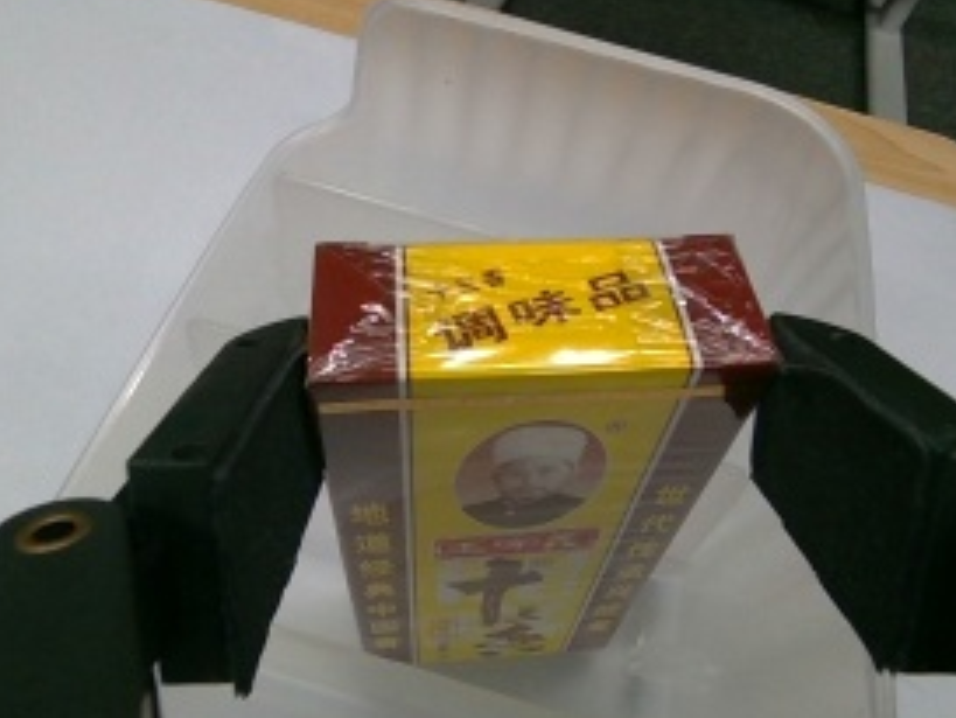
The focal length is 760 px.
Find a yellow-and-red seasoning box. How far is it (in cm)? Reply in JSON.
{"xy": [541, 376], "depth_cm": 8.5}
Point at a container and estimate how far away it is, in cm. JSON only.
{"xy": [516, 131], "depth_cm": 21.0}
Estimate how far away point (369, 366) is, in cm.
8.4
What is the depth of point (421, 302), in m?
0.089
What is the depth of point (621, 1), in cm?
153.7
